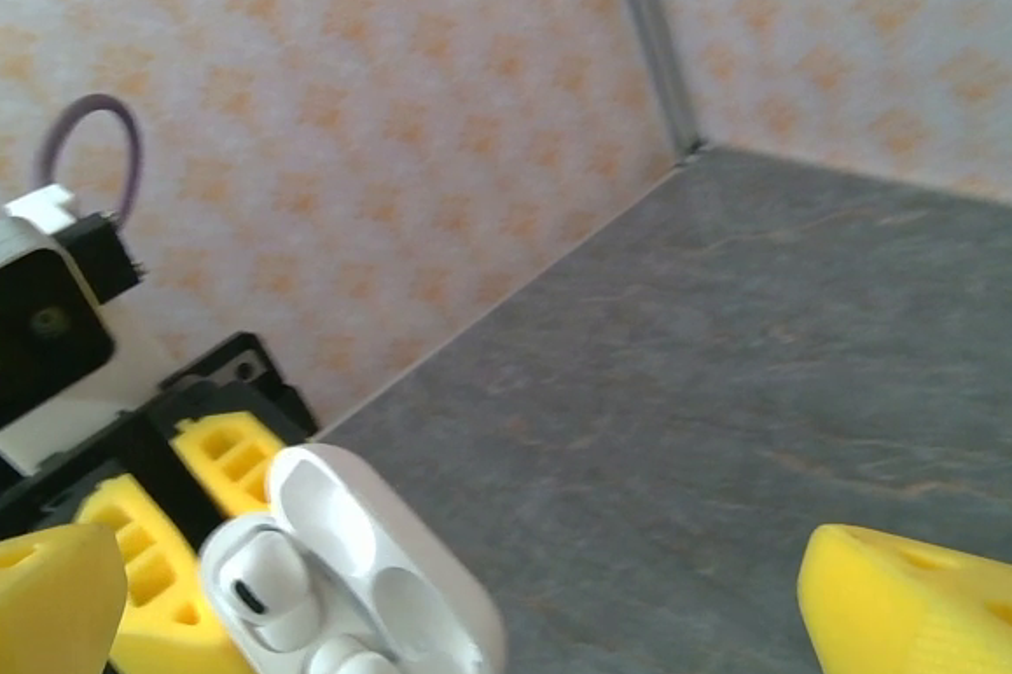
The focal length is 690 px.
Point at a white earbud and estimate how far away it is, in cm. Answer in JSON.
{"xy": [264, 577], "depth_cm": 12.6}
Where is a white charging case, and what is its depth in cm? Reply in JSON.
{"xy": [392, 589], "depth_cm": 12.6}
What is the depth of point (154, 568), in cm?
15.4
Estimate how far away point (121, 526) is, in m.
0.170
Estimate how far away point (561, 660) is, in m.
0.446
